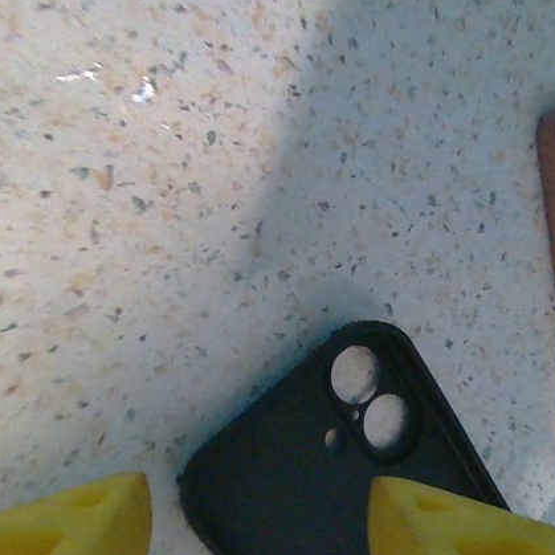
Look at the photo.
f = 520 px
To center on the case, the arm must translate right.
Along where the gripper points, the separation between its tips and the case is 3.6 cm.
